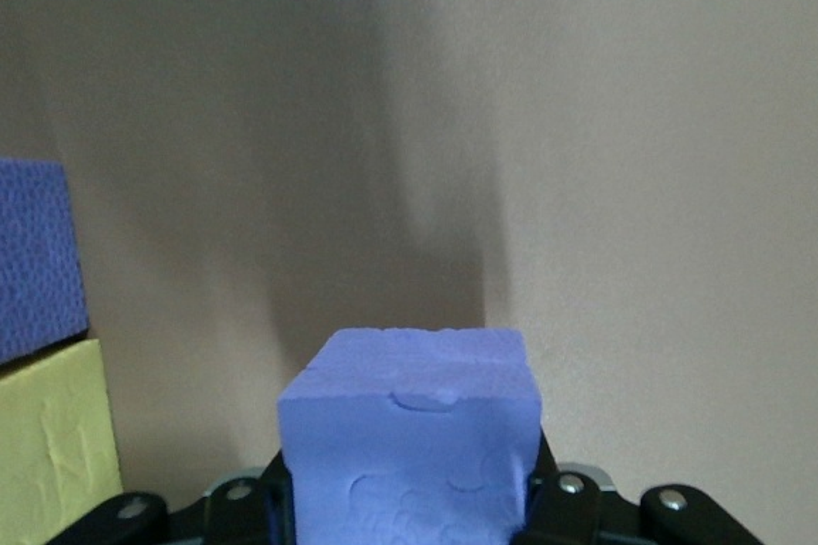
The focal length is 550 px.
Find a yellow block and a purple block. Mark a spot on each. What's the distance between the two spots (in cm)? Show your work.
Yellow block: pixel (58, 452), depth ≈ 16.8 cm
Purple block: pixel (411, 430), depth ≈ 11.5 cm
Offset in the image plane ≈ 11.6 cm
Depth offset = 16.8 - 11.5 = 5.3 cm
Distance = √(offset in the image plane² + depth offset²) = √(11.6² + 5.3²) = 12.8 cm
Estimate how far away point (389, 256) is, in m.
0.201
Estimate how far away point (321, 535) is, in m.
0.118
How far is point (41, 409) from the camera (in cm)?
16.2
